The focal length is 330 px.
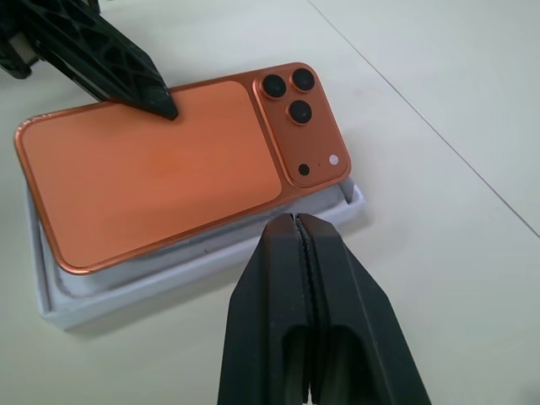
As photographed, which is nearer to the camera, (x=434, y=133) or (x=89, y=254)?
(x=89, y=254)

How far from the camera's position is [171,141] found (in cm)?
16.4

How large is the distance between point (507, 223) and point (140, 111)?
0.25m

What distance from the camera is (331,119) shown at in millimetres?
203

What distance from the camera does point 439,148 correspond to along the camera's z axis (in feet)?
0.87

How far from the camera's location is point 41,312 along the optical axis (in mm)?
152

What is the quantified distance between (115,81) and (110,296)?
100 millimetres

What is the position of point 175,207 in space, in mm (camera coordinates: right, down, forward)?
(-43, 3, 158)

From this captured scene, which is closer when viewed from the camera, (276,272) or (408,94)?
(276,272)

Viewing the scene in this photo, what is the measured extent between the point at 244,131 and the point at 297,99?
41 millimetres

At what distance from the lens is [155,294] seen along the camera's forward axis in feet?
0.57

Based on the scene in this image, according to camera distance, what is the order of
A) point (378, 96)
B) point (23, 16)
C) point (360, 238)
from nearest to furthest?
1. point (23, 16)
2. point (360, 238)
3. point (378, 96)

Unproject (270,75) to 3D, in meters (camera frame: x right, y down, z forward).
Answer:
(0.003, -0.073, 0.192)

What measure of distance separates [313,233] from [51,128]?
0.432 feet

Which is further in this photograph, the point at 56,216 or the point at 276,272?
the point at 56,216

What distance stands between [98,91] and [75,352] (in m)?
0.12

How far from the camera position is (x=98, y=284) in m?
0.17

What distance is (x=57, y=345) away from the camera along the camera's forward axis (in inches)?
6.20

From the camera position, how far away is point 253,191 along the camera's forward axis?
0.575 ft

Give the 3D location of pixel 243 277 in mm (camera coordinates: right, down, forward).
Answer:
(-5, 16, 70)

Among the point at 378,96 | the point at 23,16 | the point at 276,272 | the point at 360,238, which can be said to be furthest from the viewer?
the point at 378,96

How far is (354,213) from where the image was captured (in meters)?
0.22

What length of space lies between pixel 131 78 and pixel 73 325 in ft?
0.40
